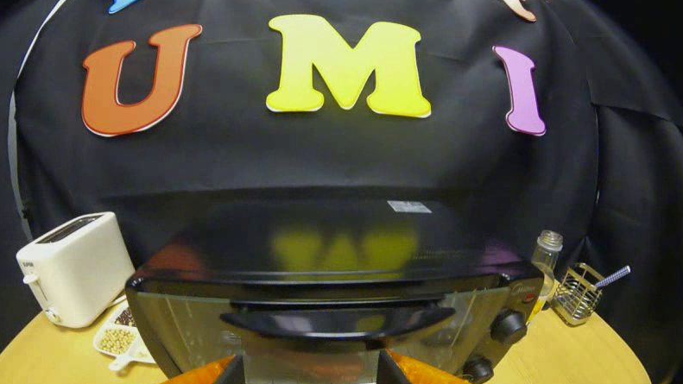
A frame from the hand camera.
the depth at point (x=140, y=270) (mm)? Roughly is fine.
147
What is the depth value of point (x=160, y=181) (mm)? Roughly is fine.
467
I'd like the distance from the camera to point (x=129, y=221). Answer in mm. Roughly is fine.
452
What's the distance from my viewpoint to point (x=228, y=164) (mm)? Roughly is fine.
500
